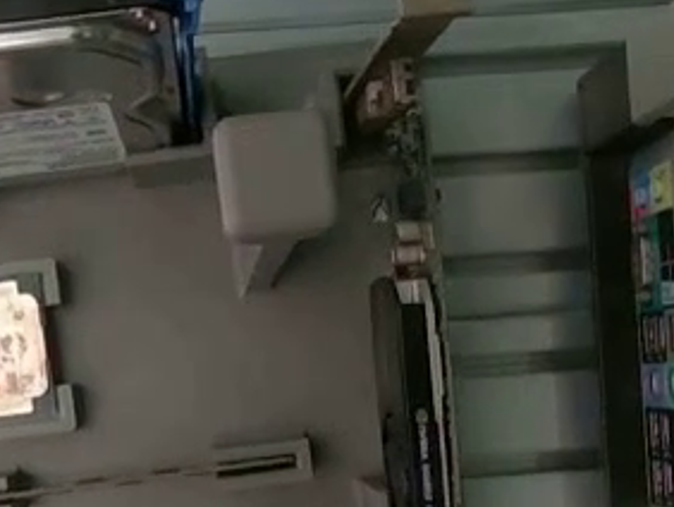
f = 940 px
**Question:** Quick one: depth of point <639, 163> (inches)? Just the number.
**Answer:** 14.5

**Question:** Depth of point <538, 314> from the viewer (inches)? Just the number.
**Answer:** 15.1

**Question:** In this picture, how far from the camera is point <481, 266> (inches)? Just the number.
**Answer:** 15.1

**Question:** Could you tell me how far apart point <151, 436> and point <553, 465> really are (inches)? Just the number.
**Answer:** 6.2

